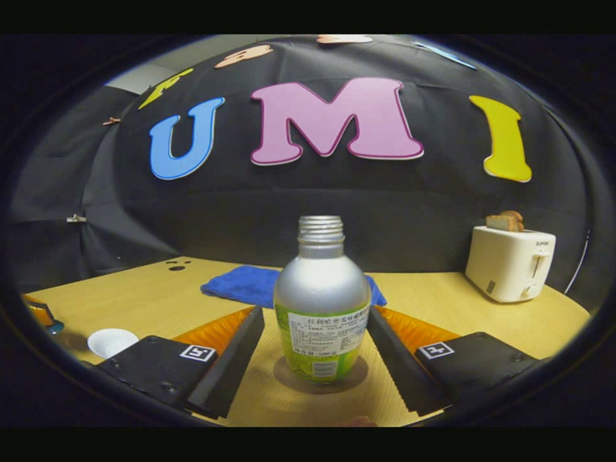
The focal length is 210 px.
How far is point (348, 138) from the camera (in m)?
0.39
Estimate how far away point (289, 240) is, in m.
0.52
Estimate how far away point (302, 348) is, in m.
0.13
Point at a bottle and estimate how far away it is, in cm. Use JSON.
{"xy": [321, 286], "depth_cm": 12.3}
